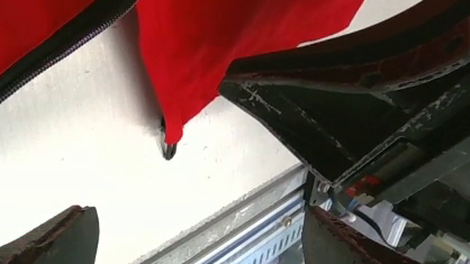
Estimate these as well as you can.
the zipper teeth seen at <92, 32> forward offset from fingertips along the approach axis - 38 mm
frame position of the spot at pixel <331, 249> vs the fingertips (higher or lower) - lower
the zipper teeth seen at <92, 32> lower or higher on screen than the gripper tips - higher
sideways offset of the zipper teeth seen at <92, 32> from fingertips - 34 mm left
